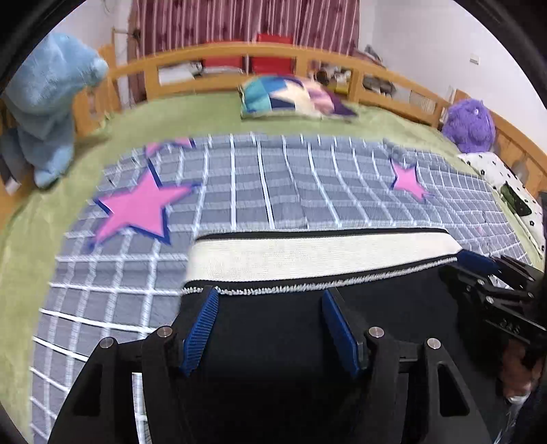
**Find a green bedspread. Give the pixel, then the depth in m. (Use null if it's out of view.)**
x=205, y=116, 0.52 m

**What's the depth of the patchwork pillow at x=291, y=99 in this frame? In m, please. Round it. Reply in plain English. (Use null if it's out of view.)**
0.51 m from the camera.

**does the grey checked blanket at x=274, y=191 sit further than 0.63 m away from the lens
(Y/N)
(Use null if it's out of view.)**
N

